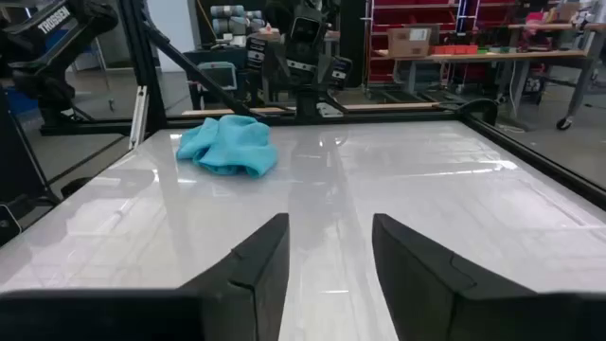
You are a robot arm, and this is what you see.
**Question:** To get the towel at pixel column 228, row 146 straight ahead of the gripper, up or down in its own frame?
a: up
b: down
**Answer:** b

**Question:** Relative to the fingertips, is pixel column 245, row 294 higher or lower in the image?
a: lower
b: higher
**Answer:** a

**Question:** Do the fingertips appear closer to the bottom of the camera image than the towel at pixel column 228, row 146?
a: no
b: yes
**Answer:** b

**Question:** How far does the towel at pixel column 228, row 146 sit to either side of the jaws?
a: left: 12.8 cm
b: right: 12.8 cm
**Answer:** a

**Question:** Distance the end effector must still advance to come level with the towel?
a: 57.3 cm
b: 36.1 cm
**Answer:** b

